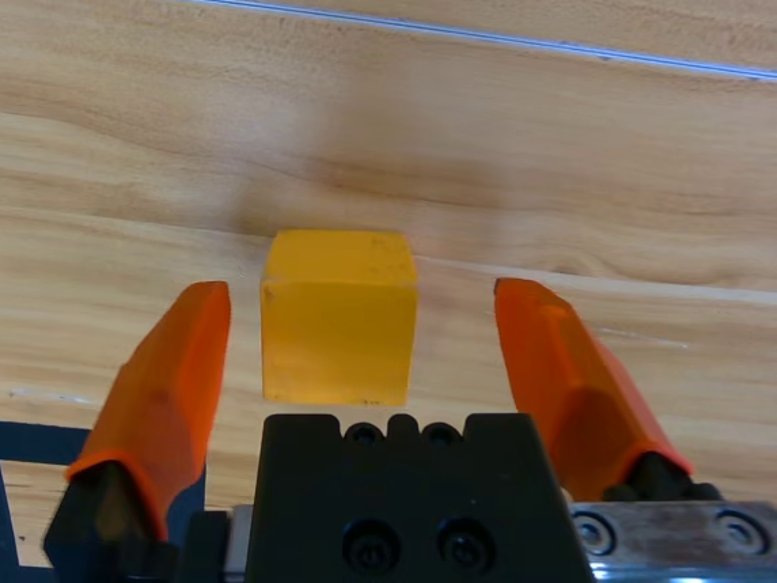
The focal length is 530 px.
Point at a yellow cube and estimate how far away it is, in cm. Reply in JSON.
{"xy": [338, 317], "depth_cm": 13.2}
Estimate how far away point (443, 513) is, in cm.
6.7
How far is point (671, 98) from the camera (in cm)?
15.1
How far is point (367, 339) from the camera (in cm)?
13.3
